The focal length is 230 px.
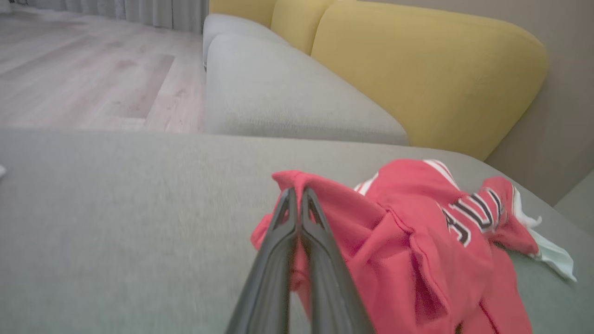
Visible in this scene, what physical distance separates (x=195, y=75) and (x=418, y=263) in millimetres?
1828

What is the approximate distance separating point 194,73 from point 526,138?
1.838m

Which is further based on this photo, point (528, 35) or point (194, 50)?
point (194, 50)

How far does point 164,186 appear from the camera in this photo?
0.691 ft

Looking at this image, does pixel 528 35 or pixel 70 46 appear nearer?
pixel 528 35

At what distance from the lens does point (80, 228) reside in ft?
0.519

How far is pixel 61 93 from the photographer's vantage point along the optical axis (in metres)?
1.005

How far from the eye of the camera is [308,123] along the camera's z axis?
540mm

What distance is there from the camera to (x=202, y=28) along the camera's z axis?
9.548ft

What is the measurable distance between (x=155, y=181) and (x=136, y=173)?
0.95 inches

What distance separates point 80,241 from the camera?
0.496ft

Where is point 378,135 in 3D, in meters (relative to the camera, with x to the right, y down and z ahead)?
(0.222, -0.116, 0.618)

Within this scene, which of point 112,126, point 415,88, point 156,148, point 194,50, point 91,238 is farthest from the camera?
point 194,50

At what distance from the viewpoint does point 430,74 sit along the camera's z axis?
2.221ft

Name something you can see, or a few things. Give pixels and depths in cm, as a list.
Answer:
- garment (417,241): 12.9 cm

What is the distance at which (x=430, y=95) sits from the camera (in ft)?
2.211

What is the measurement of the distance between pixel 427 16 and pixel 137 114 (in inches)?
47.89

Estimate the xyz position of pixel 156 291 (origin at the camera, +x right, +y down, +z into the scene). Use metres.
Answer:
(-0.088, 0.071, 0.139)
